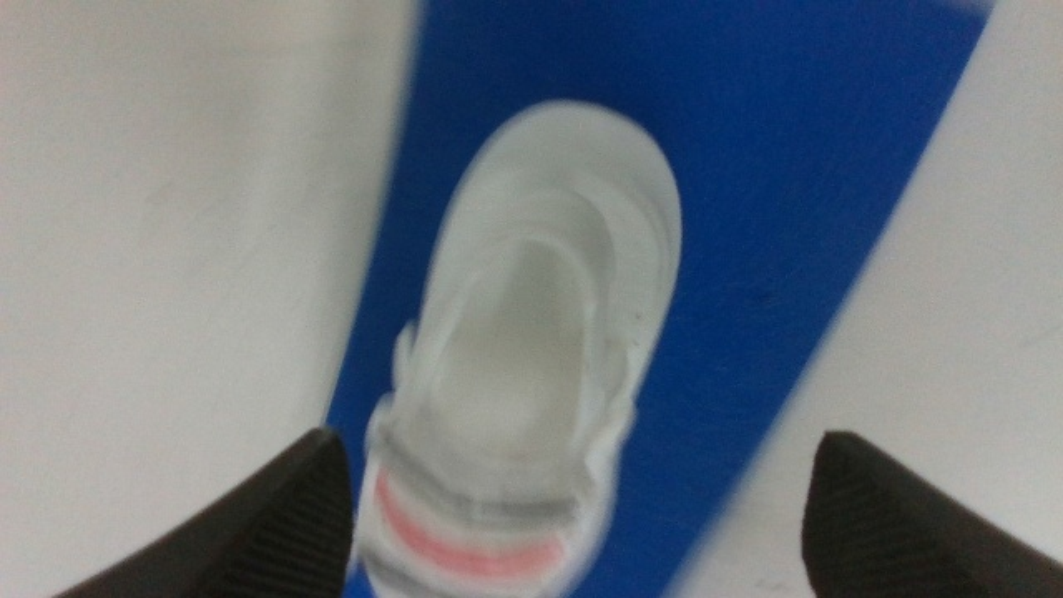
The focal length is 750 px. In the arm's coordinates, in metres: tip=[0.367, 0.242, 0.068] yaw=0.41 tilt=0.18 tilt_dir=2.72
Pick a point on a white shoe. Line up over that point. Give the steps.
White shoe: pixel (500, 426)
Where the gripper would land: (585, 394)
Offset right in the image: about -0.020 m
Offset up in the image: about -0.009 m
Image right, in the arm's axes = (cos(yaw), sin(yaw)) = (cos(0.41), sin(0.41)) = (0.917, 0.399)
Image up, in the arm's axes = (-sin(yaw), cos(yaw)) = (-0.399, 0.917)
Move = offset right * image right + offset up * image up = -0.020 * (0.917, 0.399) + (-0.009) * (-0.399, 0.917) = (-0.015, -0.016) m
Target = tip + move = (0.367, 0.242) + (-0.015, -0.016) = (0.352, 0.226) m
Distance to move = sqrt((-0.015)^2 + (-0.016)^2) = 0.022 m
Already lined up (within 0.02 m)? 0.022 >= 0.02, so no
